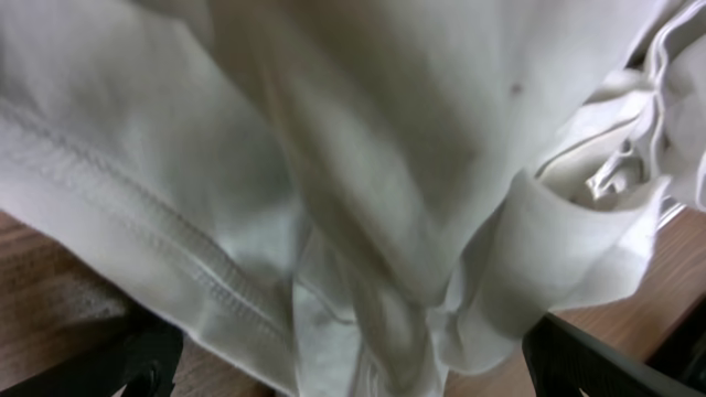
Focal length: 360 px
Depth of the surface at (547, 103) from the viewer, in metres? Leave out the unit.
0.110
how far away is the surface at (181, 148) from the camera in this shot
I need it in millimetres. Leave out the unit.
81
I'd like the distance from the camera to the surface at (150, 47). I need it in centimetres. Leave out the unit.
7.3
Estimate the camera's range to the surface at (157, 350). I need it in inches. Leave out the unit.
3.3
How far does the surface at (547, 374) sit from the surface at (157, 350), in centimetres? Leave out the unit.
9.3
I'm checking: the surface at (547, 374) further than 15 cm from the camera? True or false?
false
